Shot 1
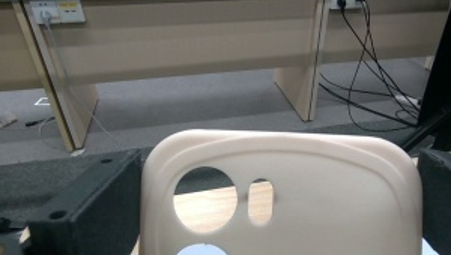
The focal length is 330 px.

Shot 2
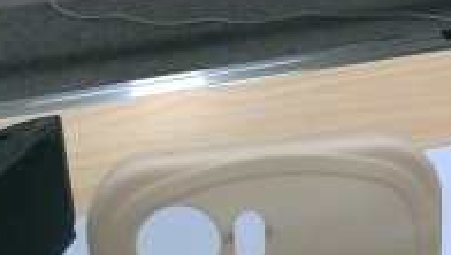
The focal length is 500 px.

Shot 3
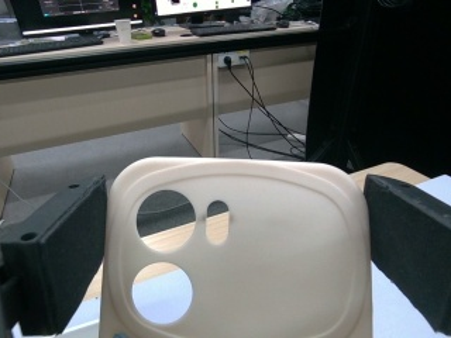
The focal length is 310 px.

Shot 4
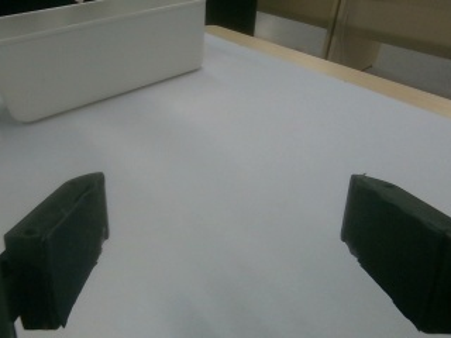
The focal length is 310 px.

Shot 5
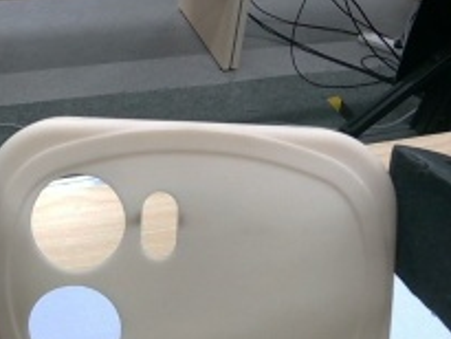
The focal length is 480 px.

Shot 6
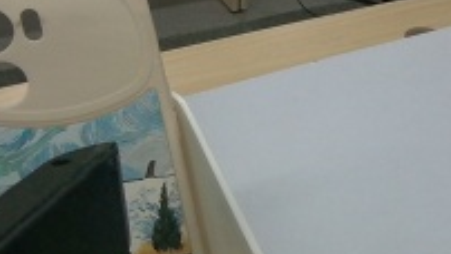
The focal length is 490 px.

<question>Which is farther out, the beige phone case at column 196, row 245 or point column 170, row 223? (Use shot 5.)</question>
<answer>point column 170, row 223</answer>
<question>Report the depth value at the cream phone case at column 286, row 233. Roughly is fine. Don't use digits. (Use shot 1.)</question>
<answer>nine centimetres</answer>
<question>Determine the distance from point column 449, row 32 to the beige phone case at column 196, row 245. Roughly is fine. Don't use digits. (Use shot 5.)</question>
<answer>one hundred forty-one centimetres</answer>
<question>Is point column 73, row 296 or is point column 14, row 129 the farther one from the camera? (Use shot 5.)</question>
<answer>point column 14, row 129</answer>
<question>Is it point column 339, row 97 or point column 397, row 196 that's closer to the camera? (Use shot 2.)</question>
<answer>point column 397, row 196</answer>
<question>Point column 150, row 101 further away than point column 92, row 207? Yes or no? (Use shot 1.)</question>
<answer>yes</answer>
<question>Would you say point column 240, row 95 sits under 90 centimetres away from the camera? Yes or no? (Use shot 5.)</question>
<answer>no</answer>
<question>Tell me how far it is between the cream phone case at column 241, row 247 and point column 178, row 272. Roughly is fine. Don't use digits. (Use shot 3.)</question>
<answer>thirty-one centimetres</answer>
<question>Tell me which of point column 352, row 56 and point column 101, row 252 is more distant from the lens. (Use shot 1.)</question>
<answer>point column 352, row 56</answer>
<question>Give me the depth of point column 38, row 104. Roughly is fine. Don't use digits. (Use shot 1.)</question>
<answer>two hundred four centimetres</answer>
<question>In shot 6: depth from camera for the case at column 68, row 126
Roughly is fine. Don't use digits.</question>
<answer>twenty-two centimetres</answer>
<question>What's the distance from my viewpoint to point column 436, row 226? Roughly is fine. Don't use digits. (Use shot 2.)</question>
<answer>twelve centimetres</answer>
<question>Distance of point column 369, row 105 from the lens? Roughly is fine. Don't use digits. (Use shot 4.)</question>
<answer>thirty-eight centimetres</answer>
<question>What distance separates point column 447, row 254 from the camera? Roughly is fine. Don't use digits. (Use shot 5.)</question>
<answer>nine centimetres</answer>
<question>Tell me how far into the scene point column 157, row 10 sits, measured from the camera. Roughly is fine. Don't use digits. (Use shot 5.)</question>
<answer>two hundred six centimetres</answer>
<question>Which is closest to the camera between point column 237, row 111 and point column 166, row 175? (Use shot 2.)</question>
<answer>point column 166, row 175</answer>
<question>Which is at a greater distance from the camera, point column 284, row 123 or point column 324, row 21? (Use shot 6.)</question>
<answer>point column 324, row 21</answer>
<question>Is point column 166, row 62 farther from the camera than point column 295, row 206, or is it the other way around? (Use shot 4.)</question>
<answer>point column 166, row 62</answer>
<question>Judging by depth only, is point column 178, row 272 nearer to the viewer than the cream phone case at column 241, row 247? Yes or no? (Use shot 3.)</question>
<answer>no</answer>
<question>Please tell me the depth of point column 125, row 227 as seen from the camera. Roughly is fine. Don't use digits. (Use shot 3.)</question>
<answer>nine centimetres</answer>
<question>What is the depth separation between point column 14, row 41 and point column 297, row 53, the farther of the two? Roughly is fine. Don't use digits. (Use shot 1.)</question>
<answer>twenty-three centimetres</answer>
